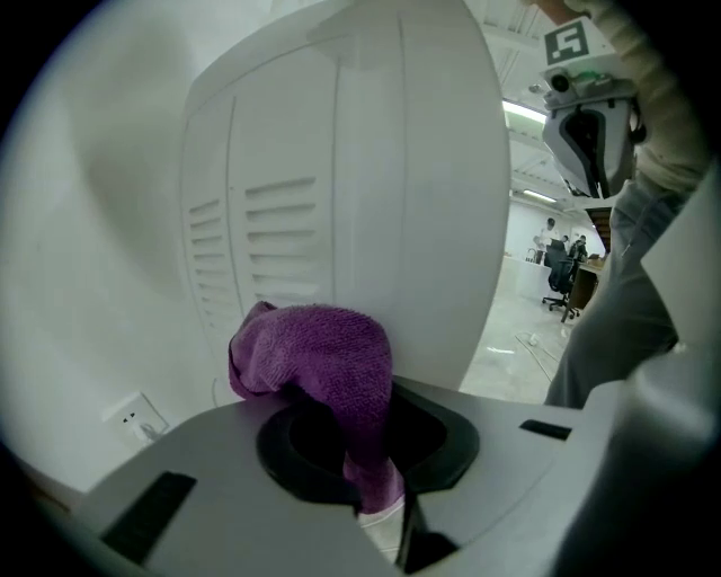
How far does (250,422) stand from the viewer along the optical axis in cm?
5.0

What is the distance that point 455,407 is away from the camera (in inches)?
2.45

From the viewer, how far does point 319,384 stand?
0.07 meters

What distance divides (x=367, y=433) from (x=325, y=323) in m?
0.06

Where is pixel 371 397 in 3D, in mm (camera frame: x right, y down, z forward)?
(5, 51, 72)

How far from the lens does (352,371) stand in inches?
2.94

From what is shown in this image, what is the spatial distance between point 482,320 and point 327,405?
0.09m

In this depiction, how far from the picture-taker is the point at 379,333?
9.2 cm

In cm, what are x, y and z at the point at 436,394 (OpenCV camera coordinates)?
(3.9, 5.5, 7.5)

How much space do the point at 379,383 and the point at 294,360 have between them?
4.3 centimetres

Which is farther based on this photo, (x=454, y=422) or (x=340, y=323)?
(x=340, y=323)

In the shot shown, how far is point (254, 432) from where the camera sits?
0.146ft

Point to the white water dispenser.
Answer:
(372, 170)

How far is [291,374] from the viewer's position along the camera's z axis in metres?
0.08

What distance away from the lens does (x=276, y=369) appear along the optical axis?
7.7 cm

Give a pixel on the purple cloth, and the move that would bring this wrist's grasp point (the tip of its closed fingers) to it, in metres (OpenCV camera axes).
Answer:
[321,362], offset (-0.027, -0.019, -0.035)

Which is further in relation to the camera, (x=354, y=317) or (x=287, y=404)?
(x=354, y=317)
